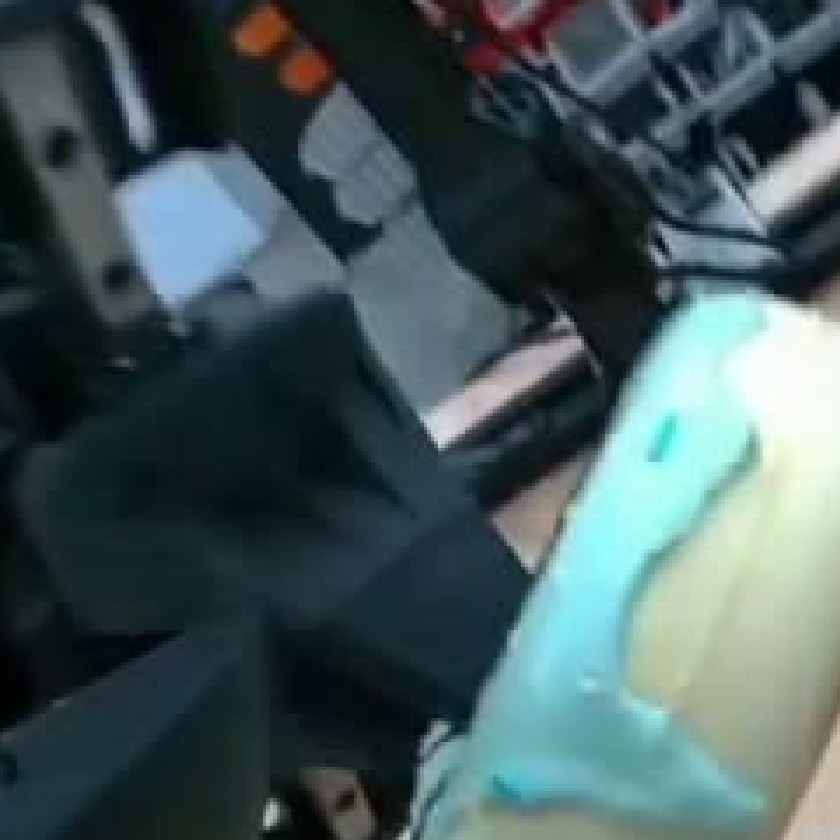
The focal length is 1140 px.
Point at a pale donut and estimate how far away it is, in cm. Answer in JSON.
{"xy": [610, 796], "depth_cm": 10.4}
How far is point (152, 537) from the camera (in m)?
0.156
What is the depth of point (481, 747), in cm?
11.2
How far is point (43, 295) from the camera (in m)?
0.163
